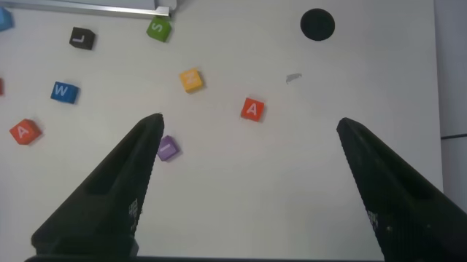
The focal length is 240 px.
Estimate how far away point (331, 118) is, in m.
0.383
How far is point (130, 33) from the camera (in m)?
0.398
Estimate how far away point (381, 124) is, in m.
0.382
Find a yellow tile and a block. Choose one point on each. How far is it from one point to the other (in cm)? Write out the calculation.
Yellow tile: at (190, 78), depth ~ 37.3 cm
Block: at (25, 132), depth ~ 36.6 cm
Offset across the image ~ 27.1 cm
Depth offset = 37.3 - 36.6 = 0.7 cm
Distance = sqrt(offset across the image**2 + depth offset**2) = sqrt(27.1**2 + 0.7**2) = 27.1 cm
